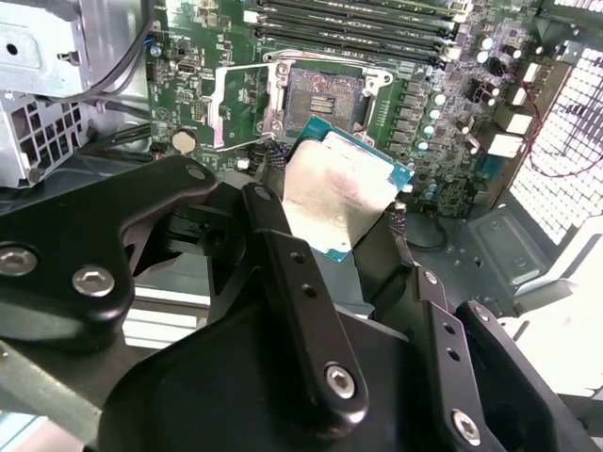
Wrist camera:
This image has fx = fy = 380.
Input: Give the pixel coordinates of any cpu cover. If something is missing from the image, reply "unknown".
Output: (x=230, y=108)
